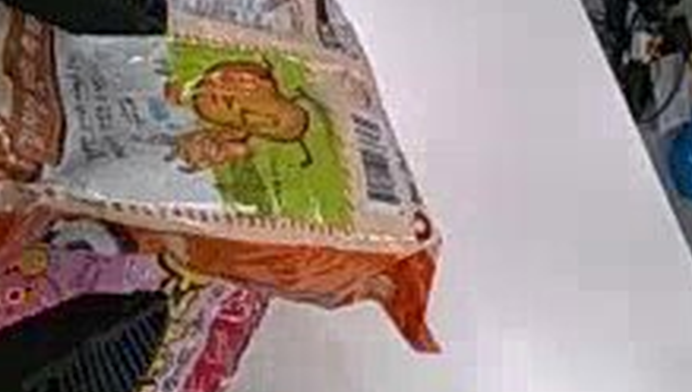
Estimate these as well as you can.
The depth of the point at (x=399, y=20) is 38.8 cm.
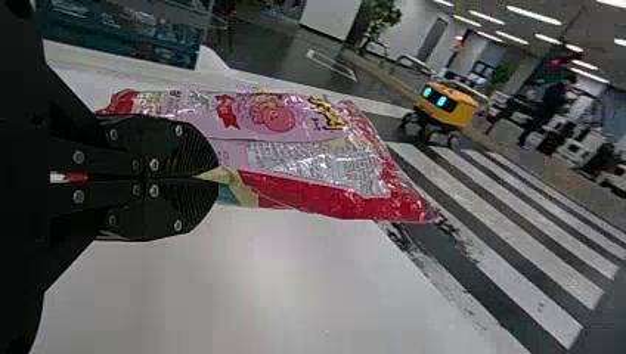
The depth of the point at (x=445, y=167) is 374.7 cm.
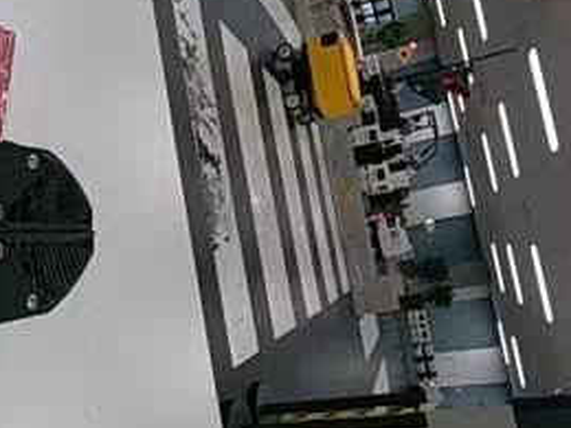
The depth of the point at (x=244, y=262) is 289.2 cm.
